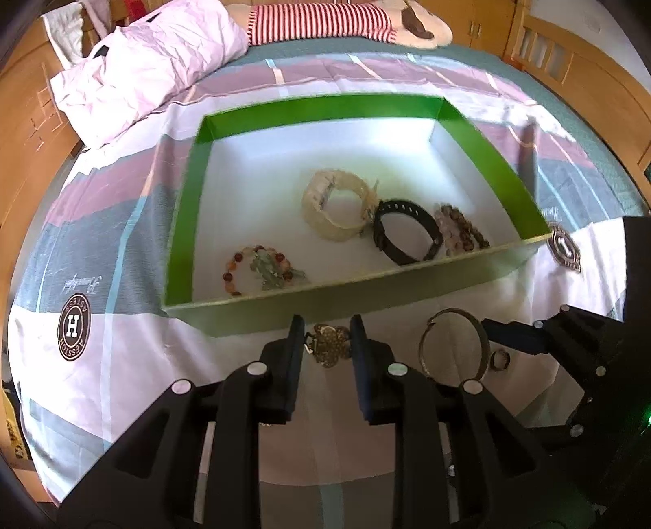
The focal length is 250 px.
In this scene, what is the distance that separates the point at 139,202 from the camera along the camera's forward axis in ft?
0.813

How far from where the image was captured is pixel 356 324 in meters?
0.115

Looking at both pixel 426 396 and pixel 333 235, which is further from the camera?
pixel 333 235

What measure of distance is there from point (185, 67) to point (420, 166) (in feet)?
1.827

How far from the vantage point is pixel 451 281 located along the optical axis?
0.162m

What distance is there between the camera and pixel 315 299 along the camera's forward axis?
133 mm

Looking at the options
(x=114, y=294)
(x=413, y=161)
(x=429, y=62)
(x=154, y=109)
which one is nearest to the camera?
(x=114, y=294)

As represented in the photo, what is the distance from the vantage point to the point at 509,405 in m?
0.140

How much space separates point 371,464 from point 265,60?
78.8 cm

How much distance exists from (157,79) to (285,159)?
42.9 centimetres

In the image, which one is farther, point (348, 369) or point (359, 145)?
point (359, 145)

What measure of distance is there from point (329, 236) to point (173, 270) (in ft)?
0.416

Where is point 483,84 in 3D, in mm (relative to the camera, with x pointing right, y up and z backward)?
(445, 487, -465)

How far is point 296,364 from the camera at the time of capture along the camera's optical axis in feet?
0.292

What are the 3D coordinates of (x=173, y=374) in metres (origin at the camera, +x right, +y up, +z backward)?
(-0.121, -0.092, -0.158)

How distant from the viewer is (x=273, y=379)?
7.8cm

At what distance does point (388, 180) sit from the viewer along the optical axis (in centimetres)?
25.4

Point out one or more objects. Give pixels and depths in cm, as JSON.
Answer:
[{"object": "gold filigree brooch", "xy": [330, 345], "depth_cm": 12.7}]
